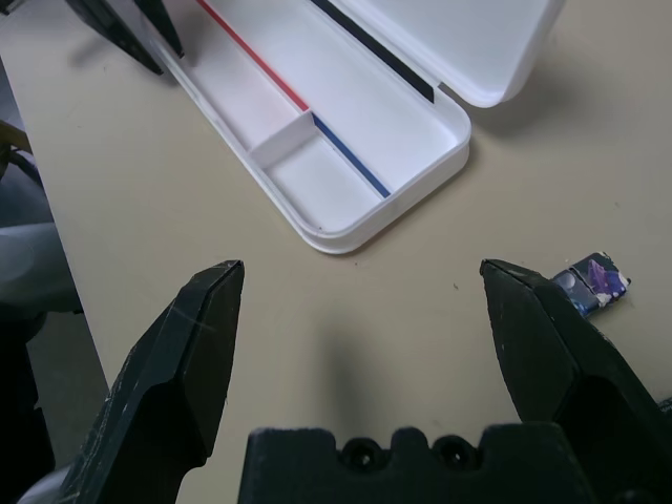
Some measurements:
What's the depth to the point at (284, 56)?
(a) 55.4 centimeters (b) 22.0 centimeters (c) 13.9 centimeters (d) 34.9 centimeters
(b) 22.0 centimeters

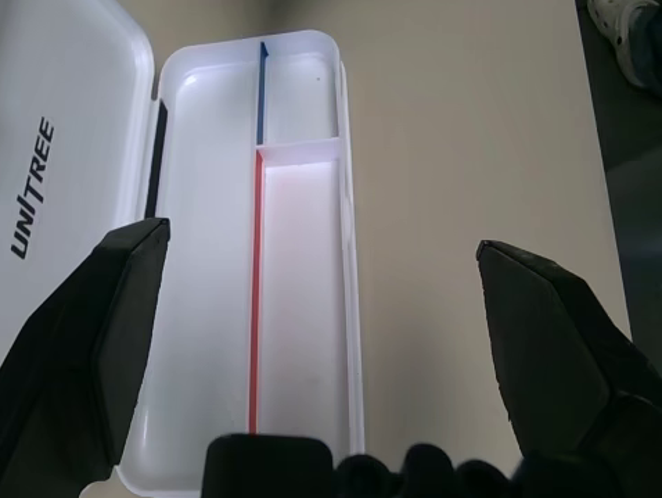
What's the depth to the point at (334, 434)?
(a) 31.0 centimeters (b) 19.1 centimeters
(b) 19.1 centimeters

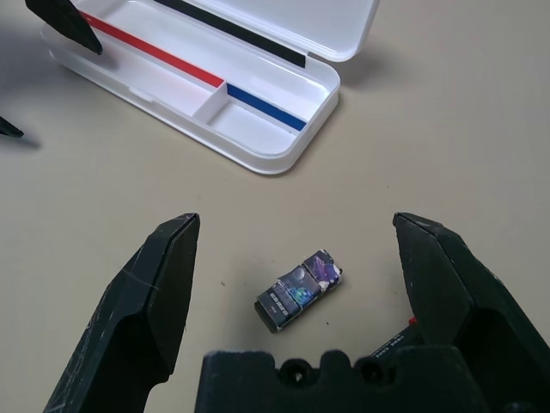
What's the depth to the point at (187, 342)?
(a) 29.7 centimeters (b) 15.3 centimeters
(b) 15.3 centimeters

